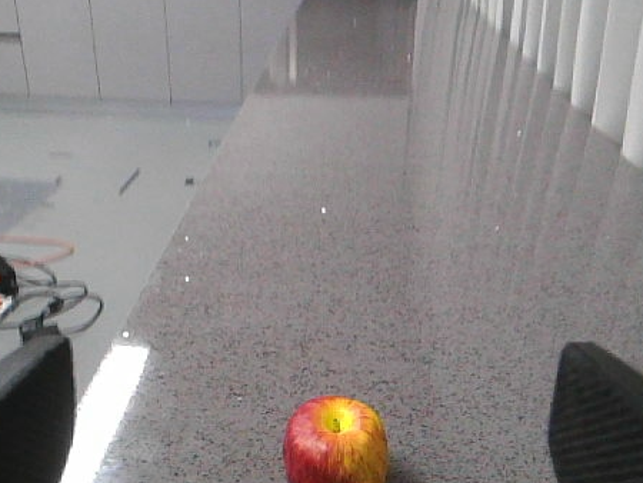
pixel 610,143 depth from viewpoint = 122cm
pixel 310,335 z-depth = 68cm
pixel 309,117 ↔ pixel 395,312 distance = 67cm
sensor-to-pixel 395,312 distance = 72cm
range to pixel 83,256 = 257cm
